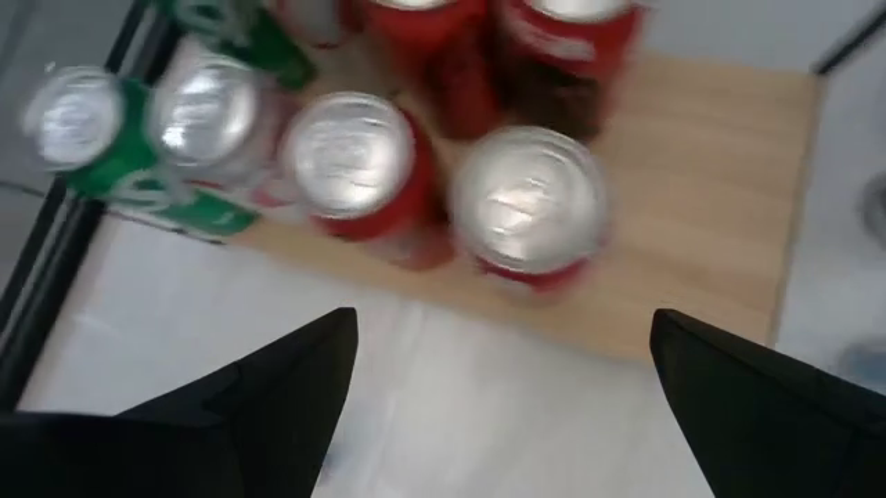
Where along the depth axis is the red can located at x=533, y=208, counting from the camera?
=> The depth is 0.161 m.
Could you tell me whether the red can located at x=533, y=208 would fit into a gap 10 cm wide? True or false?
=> True
